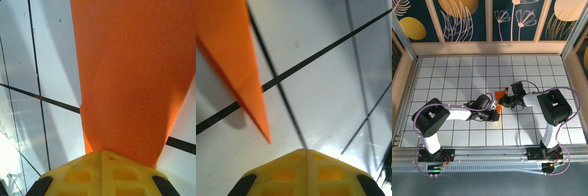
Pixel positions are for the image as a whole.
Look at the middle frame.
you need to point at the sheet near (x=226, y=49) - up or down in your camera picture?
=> up
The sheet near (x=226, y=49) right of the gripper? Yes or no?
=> no
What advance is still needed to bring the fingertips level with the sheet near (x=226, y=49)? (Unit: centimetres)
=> 0.8
